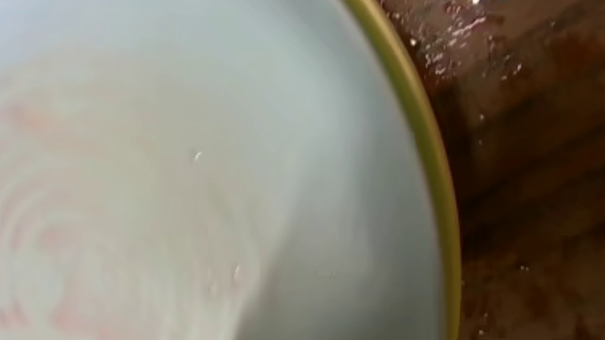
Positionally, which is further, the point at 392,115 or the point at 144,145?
the point at 144,145

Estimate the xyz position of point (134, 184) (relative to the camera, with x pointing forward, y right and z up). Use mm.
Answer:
(129, -41, -4)

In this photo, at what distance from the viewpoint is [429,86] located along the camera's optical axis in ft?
0.375

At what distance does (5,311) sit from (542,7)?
154mm

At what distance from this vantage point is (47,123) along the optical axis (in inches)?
5.18

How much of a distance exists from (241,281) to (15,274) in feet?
0.216

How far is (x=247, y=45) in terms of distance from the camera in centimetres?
11.3

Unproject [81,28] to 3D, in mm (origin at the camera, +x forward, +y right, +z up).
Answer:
(124, -51, 33)

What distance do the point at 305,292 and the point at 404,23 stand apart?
0.063m

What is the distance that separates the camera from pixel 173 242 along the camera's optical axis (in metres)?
0.129

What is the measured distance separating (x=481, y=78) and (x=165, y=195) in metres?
0.077

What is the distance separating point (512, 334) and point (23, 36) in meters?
0.134

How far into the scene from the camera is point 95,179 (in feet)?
0.430

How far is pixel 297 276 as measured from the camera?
0.395 feet

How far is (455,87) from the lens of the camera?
0.113 m

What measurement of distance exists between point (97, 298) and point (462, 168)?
9.8 centimetres

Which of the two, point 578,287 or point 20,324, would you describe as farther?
point 20,324

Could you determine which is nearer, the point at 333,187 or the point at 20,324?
the point at 333,187

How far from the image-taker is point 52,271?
0.454ft

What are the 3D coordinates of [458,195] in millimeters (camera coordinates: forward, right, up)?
(116, 35, -6)

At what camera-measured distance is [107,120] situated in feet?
0.418
